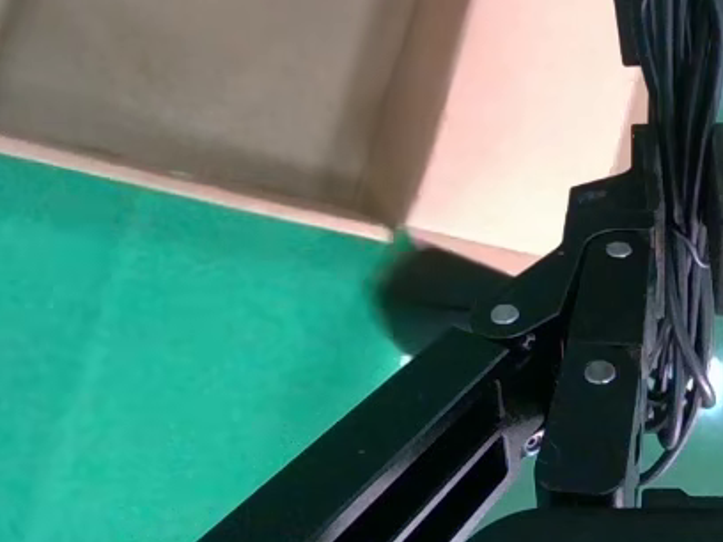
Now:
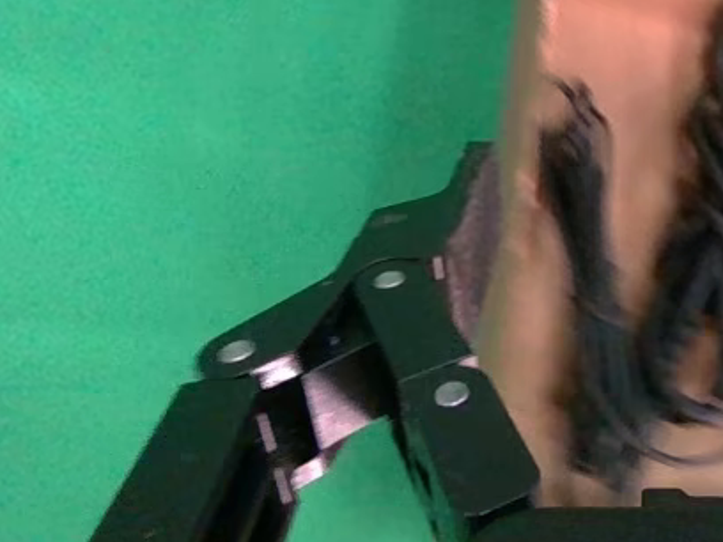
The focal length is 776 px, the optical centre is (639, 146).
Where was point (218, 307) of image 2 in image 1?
out of view
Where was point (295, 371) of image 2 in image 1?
on the gripper
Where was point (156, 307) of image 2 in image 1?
out of view
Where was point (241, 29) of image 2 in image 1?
out of view
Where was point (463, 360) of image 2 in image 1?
on the gripper
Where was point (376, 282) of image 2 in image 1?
on the gripper
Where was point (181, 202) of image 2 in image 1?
out of view
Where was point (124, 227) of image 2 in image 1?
out of view
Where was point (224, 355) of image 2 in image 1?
on the gripper
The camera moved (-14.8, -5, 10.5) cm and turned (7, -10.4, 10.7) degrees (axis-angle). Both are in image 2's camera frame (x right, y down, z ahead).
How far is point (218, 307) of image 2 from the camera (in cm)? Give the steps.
Same point in image 1: out of view, so can't triangulate
Estimated depth ≈ 23.1 cm
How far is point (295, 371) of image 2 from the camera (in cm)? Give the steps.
Same point in image 1: it moves with the camera, so can't triangulate
Estimated depth ≈ 9.7 cm
